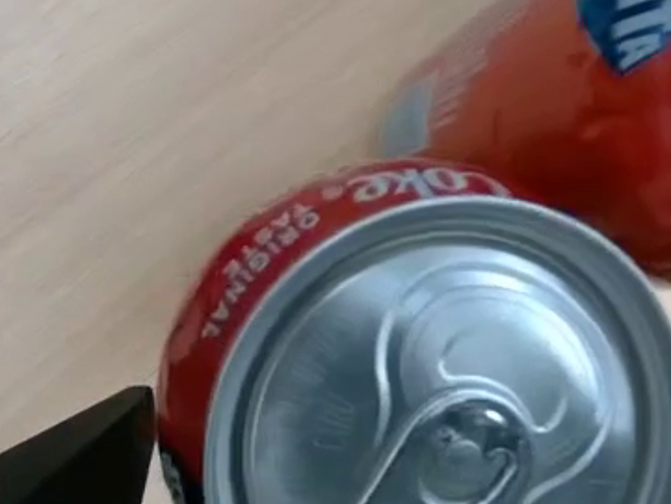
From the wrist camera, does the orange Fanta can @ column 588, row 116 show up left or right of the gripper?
Right.
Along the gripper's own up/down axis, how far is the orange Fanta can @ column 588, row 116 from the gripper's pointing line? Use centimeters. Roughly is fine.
5 cm up.
